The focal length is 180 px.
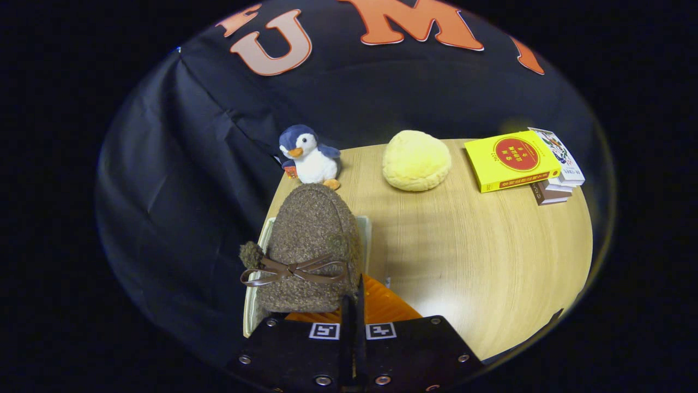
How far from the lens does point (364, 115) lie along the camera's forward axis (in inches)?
22.63

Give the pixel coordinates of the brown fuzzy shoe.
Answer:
[311,245]

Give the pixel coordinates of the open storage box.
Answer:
(254, 311)

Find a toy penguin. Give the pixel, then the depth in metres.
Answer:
[308, 155], 0.451 metres

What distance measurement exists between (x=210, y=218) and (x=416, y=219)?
83.6 cm

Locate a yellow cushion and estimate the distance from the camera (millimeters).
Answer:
(416, 160), 363 millimeters

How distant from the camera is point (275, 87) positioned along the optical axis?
1.662ft

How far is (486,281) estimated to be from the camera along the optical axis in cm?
26.6

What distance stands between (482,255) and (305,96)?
79.0cm

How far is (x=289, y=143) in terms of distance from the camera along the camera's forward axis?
0.40m

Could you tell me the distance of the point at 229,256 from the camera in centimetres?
66.2

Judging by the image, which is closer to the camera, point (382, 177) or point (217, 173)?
point (382, 177)

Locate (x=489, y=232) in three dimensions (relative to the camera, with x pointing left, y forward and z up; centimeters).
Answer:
(-31.2, 32.3, -7.7)

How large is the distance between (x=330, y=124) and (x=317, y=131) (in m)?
0.08

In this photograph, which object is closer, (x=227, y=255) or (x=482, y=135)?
(x=482, y=135)

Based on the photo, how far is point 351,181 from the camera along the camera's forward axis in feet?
1.76

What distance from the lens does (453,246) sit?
13.36 inches

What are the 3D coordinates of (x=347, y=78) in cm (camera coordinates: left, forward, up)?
(2.1, 44.0, 46.3)

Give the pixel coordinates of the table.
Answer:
[480,256]

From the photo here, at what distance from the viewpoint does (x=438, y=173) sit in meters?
0.37

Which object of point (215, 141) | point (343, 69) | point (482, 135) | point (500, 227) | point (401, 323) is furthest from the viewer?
point (215, 141)

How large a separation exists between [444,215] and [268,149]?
2.906 ft
